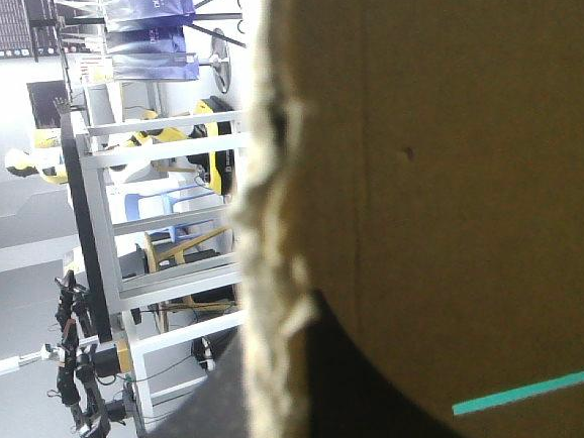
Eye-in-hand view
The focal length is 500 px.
the point at [17, 350] distance from viewpoint ... 3.04 metres
the point at [47, 71] distance from viewpoint ... 3.48 metres
the point at [112, 387] distance from viewpoint ... 2.36 metres
the point at [77, 192] distance from viewpoint ... 1.74 metres
the point at [46, 428] distance from viewpoint ... 2.61 metres
the point at [206, 143] distance from viewpoint ... 1.90 metres
dist the point at [77, 192] to the point at [112, 387] ... 1.08 metres
